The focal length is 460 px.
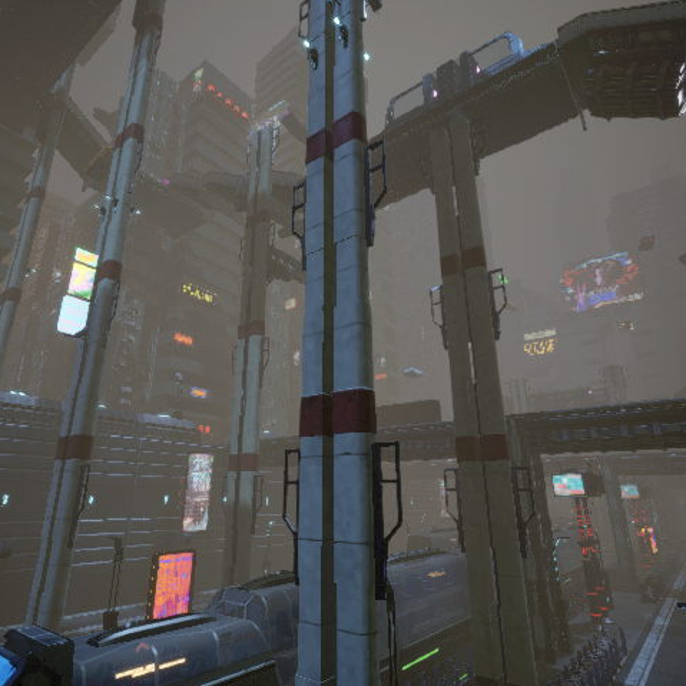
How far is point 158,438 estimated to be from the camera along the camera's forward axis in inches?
1480

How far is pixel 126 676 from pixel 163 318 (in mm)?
47895

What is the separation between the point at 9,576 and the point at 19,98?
3927cm

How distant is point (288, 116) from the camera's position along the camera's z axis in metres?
51.8

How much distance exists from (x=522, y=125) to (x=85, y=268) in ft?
87.0

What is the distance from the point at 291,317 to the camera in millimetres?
76223

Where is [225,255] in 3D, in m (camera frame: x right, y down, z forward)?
(-16.01, -11.80, 61.00)

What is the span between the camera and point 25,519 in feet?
94.5

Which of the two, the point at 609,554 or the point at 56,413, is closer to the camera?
the point at 56,413

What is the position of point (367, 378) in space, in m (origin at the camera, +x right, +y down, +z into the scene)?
(0.59, 0.92, 11.92)

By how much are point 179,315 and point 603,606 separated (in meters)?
46.9

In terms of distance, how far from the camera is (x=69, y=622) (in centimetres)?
2800

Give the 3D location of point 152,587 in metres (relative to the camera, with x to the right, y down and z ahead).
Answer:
(-9.39, 12.00, 22.02)

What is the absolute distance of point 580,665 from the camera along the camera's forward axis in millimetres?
20712

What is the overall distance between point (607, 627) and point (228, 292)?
5026 centimetres

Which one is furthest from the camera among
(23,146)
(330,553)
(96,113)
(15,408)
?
(96,113)

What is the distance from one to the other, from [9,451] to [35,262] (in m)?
47.8

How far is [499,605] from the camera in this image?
18574 millimetres

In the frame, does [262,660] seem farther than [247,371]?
No

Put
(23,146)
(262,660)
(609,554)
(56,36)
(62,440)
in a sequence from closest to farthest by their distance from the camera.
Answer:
1. (262,660)
2. (62,440)
3. (56,36)
4. (23,146)
5. (609,554)

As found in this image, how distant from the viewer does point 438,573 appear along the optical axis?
21.8 meters

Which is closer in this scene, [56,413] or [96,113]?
[56,413]

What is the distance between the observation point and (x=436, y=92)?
31.5m
